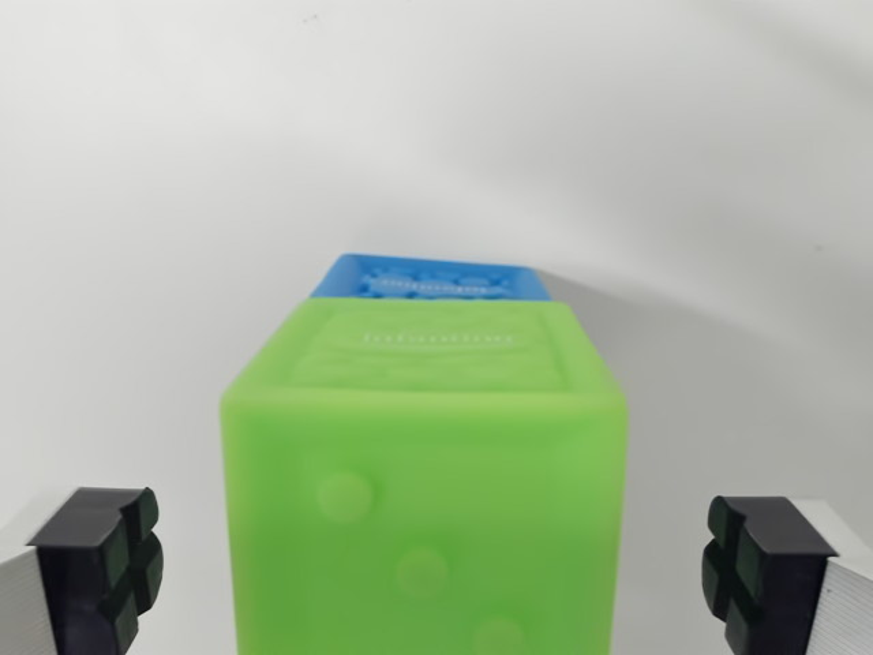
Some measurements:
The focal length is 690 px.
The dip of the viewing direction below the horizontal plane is 74 deg.
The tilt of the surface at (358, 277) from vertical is 3 deg.
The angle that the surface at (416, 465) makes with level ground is 2 deg.
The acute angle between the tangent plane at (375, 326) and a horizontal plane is 89 deg.
